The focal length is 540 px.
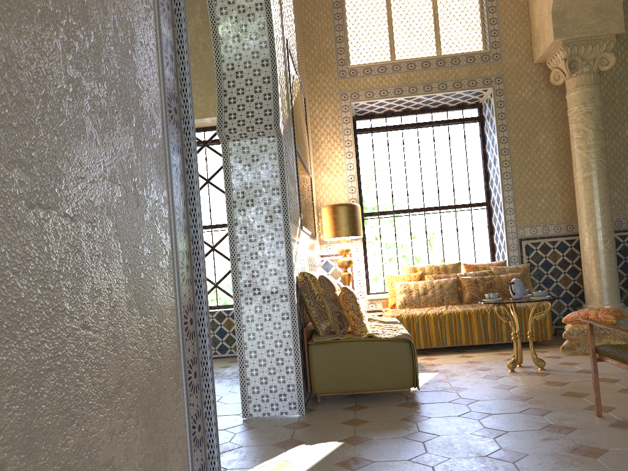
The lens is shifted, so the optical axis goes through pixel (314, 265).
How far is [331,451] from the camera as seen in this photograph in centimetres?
467

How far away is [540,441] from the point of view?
177 inches

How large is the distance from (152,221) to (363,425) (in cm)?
393

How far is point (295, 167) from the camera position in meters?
7.38

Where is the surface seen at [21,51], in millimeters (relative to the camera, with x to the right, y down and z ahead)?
(-708, -517, 1312)

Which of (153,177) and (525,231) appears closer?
(153,177)

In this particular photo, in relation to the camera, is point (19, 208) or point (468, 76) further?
point (468, 76)

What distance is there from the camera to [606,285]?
963cm

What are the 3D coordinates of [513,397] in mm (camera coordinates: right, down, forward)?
(2207, 1462, 6022)

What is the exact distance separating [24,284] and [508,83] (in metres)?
11.1

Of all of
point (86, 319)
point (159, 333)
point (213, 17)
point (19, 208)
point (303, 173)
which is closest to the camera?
point (19, 208)

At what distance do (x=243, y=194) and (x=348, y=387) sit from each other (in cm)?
253

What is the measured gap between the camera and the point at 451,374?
7.60 m

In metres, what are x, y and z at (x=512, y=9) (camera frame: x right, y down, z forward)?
(3.92, -5.07, 10.74)

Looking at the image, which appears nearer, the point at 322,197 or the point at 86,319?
the point at 86,319

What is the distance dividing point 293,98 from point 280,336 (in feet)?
12.0

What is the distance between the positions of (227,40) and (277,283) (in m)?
2.77

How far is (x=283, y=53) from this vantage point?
711 cm

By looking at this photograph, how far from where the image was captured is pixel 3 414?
1.14 m

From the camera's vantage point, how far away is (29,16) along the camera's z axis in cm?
136

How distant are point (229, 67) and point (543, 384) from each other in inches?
206

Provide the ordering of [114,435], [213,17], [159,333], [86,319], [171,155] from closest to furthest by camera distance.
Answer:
[86,319] < [114,435] < [159,333] < [171,155] < [213,17]

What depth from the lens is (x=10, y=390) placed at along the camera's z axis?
117cm
